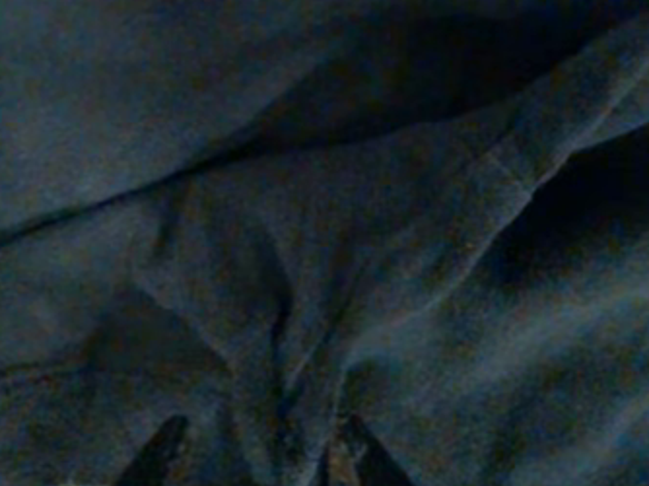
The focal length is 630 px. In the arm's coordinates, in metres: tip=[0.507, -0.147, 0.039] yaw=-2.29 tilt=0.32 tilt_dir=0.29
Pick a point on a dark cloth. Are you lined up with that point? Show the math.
Dark cloth: pixel (276, 154)
Going straight down, the gripper lands at: (296, 373)
Gap right in the picture ≈ -0.008 m
Gap up in the picture ≈ 0.038 m
Picture right, in the arm's axes = (cos(yaw), sin(yaw)) = (cos(-2.29), sin(-2.29)) = (-0.659, -0.752)
Picture up, in the arm's axes = (-sin(yaw), cos(yaw)) = (0.752, -0.659)
Move = gap right × picture right + gap up × picture up = -0.008 × (-0.659, -0.752) + 0.038 × (0.752, -0.659) = (0.034, -0.019) m
Target = tip + move = (0.507, -0.147) + (0.034, -0.019) = (0.541, -0.166) m
Length of the move = √(0.034² + (-0.019)²) = 0.039 m
Lined up (within 0.02 m)? 0.039 ≥ 0.02, so no
